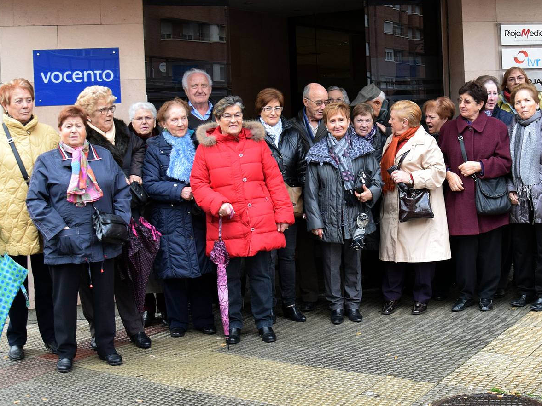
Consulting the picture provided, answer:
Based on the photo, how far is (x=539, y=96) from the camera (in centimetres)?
735

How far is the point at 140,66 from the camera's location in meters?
7.13

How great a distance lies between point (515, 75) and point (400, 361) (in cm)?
351

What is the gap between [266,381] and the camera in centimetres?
502

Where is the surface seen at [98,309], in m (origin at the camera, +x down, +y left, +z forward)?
(0.77, 1.24, 5.45)

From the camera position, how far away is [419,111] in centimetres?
650

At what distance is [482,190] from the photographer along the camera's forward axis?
253 inches

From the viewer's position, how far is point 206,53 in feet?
24.9

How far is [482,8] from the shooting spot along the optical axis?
8.19 meters

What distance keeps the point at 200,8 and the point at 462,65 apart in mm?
2895

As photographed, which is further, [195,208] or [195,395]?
[195,208]

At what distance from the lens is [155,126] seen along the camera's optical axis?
650 centimetres

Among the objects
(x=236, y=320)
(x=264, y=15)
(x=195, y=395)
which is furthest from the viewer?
(x=264, y=15)

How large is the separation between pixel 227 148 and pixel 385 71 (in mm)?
3181

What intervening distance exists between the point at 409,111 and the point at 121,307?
9.47 feet

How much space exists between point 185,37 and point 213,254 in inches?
107

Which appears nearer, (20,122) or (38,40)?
(20,122)

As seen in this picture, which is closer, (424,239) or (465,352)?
(465,352)

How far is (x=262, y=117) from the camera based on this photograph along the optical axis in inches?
255

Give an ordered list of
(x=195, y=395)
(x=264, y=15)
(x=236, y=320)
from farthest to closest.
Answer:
(x=264, y=15), (x=236, y=320), (x=195, y=395)

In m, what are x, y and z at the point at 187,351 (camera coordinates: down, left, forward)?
(1.14, 0.64, 5.79)

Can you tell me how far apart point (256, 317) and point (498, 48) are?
14.0ft

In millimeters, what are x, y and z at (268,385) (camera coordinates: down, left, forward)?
(1193, 15, 4938)
